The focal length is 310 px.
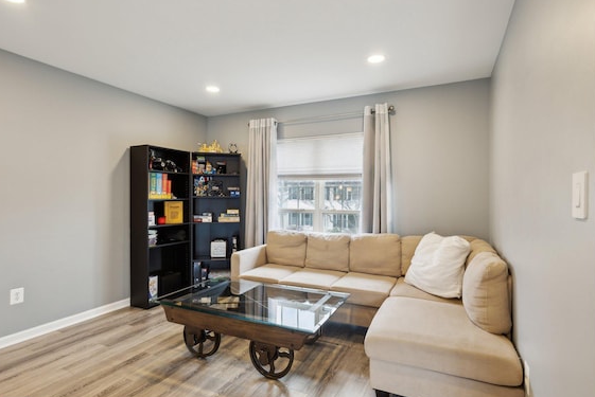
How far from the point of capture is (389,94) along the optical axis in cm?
356

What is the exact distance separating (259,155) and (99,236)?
2078mm

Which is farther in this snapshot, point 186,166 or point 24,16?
point 186,166

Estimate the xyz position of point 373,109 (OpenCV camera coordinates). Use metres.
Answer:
(0.89, -1.04, 3.60)

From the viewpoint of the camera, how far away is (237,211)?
4.29 m

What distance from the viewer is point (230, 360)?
238 centimetres

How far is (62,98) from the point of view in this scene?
295 cm

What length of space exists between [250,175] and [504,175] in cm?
289

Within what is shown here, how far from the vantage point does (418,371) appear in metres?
1.75

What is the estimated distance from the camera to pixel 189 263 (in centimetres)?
398

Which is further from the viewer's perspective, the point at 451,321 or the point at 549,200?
the point at 451,321

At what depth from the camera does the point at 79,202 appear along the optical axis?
10.2ft

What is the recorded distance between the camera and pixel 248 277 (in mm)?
3175

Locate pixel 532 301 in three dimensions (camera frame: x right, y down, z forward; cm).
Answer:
(107, 47, 141)

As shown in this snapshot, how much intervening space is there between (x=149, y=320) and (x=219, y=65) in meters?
2.64

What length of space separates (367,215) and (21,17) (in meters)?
3.39

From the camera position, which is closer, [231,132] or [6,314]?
[6,314]

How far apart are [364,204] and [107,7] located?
288cm

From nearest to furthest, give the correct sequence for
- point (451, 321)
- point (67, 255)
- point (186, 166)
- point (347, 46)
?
point (451, 321) < point (347, 46) < point (67, 255) < point (186, 166)

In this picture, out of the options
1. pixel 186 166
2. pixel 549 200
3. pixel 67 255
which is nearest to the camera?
pixel 549 200

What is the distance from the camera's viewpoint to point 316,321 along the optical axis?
2014mm

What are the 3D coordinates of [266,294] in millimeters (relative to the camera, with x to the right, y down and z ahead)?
(-258, 810, 2590)

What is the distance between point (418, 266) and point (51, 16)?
3.38m
